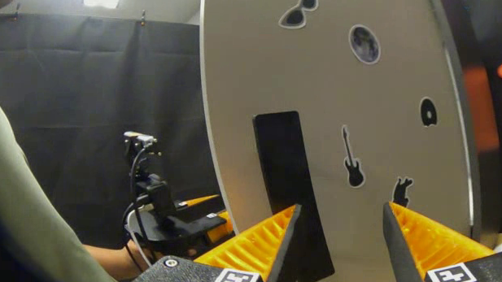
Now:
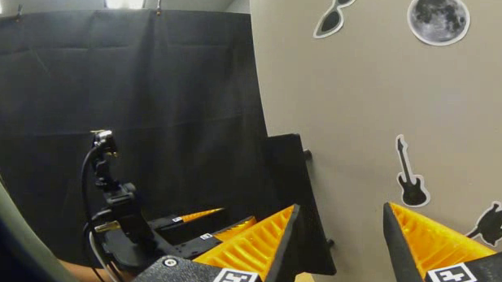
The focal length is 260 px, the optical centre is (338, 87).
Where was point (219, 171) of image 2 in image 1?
[193, 171]
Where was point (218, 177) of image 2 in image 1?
[192, 177]
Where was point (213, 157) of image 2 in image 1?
[188, 158]
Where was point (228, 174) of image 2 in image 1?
[201, 174]
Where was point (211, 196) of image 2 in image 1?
[187, 194]
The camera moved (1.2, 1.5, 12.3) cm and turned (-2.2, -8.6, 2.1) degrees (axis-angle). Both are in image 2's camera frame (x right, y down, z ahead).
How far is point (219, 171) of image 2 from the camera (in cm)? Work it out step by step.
Match in image 1: (193, 171)
Lens distortion: too large to triangulate
Depth ≈ 84.6 cm
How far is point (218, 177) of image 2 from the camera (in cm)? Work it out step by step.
Match in image 1: (192, 177)
Lens distortion: too large to triangulate
Depth ≈ 83.2 cm
